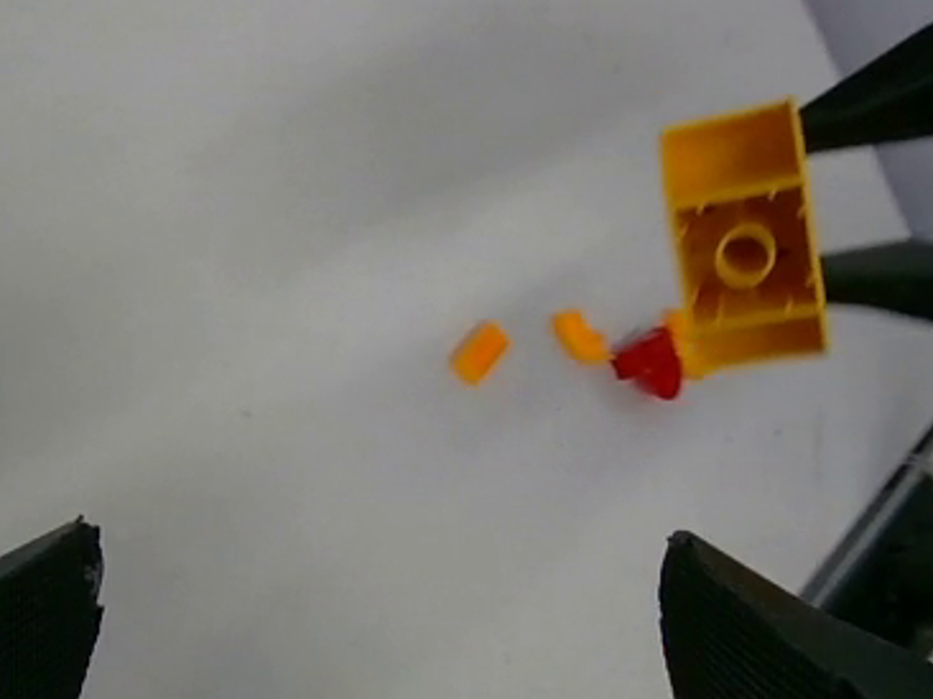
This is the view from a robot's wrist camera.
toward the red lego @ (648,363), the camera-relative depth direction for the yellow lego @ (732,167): farther
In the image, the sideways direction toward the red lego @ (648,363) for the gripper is right.
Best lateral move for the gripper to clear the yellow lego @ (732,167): left.
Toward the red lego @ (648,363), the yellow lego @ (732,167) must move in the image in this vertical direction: down.
